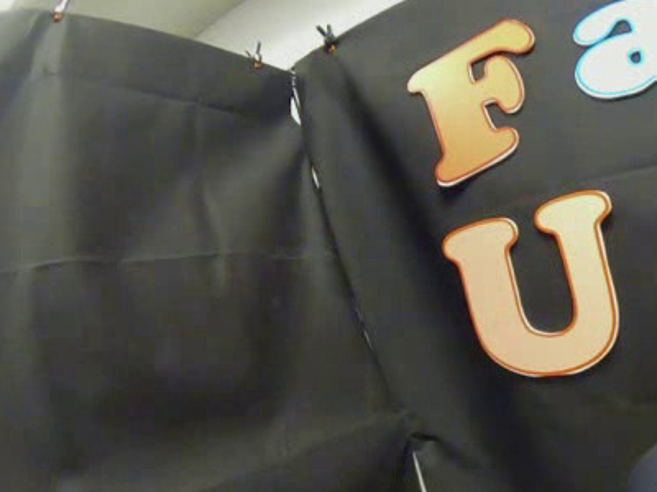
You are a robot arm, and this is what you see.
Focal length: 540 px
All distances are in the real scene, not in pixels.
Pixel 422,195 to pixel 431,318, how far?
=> About 28.9 centimetres.
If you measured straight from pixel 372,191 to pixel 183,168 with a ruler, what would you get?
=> About 42.5 centimetres.
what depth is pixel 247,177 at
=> About 110.8 centimetres.
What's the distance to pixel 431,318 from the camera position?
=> About 106.2 centimetres.
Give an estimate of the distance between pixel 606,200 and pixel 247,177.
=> About 70.5 centimetres.
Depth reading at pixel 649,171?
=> About 67.6 centimetres.
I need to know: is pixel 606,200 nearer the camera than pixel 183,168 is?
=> Yes.
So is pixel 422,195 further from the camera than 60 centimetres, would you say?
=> Yes.
